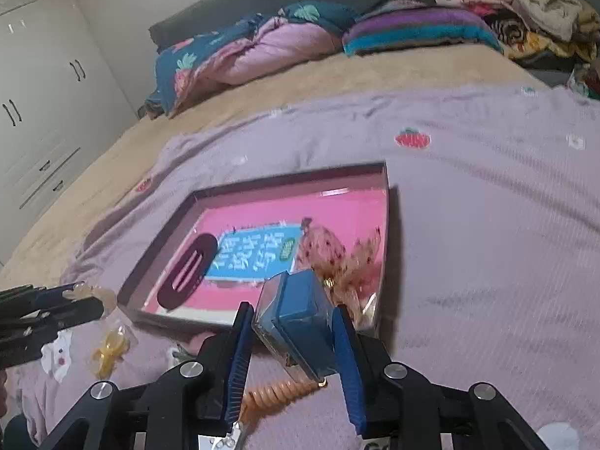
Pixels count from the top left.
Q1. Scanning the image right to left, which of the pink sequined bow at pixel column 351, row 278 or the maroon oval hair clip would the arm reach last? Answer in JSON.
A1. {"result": "the maroon oval hair clip"}

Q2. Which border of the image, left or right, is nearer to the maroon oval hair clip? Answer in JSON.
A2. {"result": "left"}

